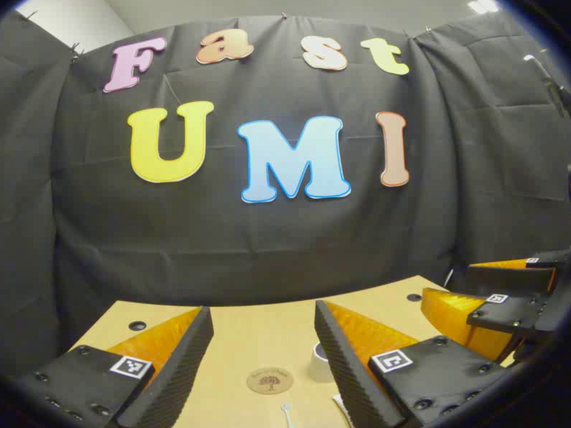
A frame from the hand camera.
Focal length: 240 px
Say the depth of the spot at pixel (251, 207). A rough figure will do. approx. 0.59 metres
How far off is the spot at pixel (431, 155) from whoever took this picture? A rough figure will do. approx. 0.65 metres
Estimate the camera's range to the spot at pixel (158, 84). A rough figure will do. approx. 0.52 metres
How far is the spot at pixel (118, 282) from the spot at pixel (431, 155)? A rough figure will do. approx. 1.12 metres
